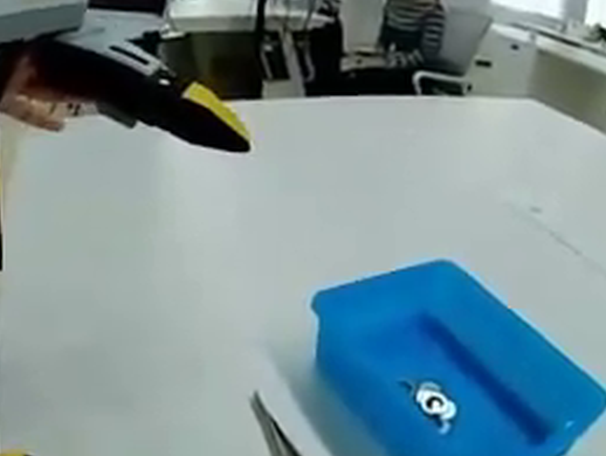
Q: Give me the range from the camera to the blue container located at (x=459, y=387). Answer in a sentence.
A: It's 31.3 centimeters away.
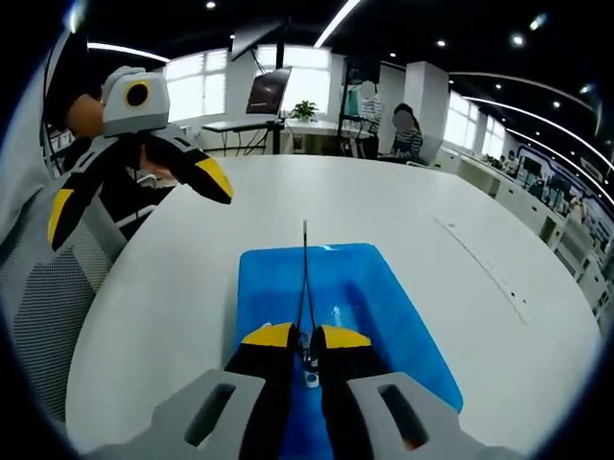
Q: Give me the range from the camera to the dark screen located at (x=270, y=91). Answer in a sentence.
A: It's 70.7 centimeters away.
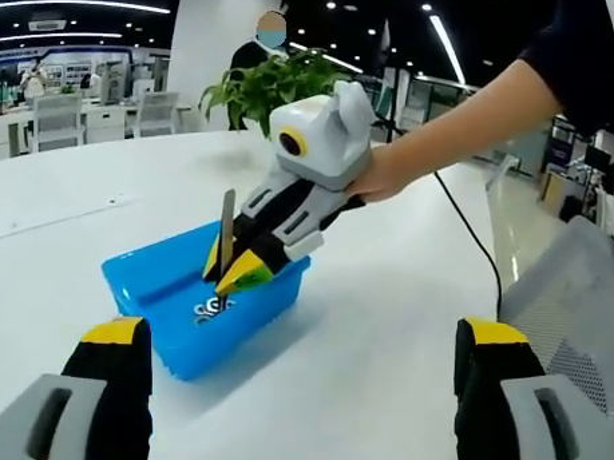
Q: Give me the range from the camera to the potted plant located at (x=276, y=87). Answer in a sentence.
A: It's 59.4 centimeters away.
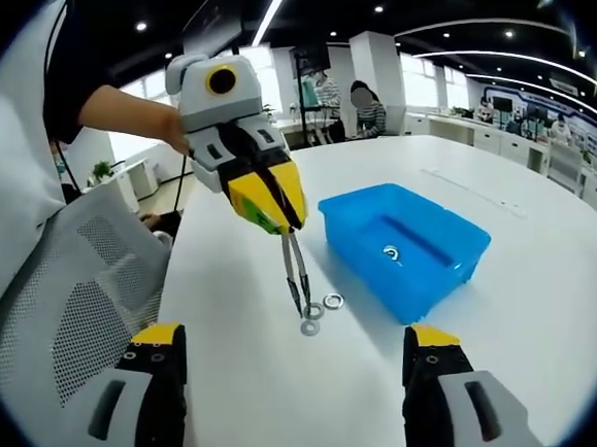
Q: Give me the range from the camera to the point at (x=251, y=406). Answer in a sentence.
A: It's 11.0 centimeters away.
